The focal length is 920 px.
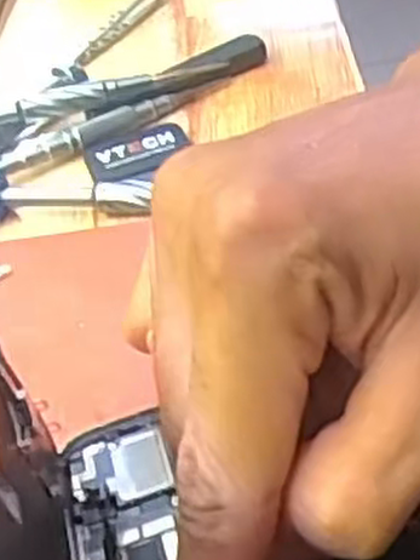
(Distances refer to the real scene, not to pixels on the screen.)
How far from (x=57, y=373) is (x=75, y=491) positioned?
0.163 ft

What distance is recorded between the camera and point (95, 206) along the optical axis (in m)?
0.326

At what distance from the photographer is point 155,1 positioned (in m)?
0.454

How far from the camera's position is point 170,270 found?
0.184m

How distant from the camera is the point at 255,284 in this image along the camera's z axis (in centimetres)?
15.8

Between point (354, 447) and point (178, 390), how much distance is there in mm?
37

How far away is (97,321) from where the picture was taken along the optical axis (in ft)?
0.924

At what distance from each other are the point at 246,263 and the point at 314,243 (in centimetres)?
1.2

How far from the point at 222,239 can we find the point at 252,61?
0.809 ft

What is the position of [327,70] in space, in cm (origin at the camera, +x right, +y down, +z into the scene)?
(5.0, -8.8, 38.1)

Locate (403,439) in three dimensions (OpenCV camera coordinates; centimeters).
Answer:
(3.5, 2.8, 16.7)

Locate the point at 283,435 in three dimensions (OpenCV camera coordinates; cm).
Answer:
(1.3, 2.7, 16.7)

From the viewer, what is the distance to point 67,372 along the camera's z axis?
0.880 feet

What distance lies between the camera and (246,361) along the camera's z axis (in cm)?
16.1

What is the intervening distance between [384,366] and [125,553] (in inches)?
3.11

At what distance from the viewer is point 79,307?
0.289m

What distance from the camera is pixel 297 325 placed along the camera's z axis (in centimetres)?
16.1

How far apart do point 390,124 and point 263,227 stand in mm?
46
